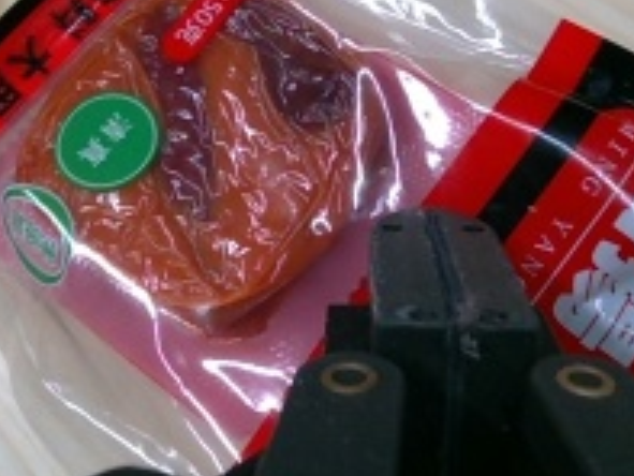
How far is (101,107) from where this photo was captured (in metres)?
0.135

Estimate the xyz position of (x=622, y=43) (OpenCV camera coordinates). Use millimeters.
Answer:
(60, -38, 133)

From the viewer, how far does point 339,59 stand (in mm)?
135

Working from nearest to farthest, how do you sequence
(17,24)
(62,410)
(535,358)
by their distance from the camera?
(535,358) < (62,410) < (17,24)

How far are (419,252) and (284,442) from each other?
3.7 centimetres

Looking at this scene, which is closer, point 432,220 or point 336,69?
point 432,220

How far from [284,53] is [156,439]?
7.4cm

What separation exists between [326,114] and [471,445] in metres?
0.073

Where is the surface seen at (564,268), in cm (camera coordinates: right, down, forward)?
(4.1, 0.5, 11.3)

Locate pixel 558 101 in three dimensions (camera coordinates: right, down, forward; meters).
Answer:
(0.046, -0.026, 0.129)

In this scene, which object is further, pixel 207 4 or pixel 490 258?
pixel 207 4

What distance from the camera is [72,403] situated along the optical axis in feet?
0.411

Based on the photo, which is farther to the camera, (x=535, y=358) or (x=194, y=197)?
(x=194, y=197)

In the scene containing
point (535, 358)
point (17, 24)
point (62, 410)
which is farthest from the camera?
point (17, 24)

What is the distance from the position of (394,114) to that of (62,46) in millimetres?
71

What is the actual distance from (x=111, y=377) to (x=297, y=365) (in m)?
0.044

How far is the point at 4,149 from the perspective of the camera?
141mm

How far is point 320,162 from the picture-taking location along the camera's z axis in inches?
5.04

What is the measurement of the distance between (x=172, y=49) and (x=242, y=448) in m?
0.079

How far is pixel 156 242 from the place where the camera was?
127 millimetres

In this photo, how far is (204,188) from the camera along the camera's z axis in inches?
5.08

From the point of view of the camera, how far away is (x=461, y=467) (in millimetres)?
77

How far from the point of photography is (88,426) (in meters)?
0.124
